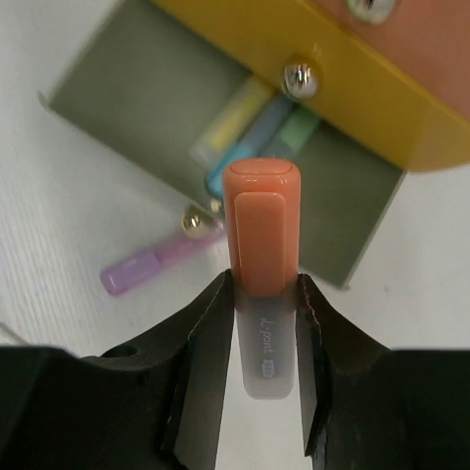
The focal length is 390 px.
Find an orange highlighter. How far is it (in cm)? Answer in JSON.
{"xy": [260, 186], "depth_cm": 11.6}
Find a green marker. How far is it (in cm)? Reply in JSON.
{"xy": [300, 124], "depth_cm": 30.2}
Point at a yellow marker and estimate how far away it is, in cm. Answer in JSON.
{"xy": [246, 103], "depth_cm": 29.5}
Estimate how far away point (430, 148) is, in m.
0.24
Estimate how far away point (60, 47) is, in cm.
29.0
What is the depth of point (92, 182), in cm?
29.9
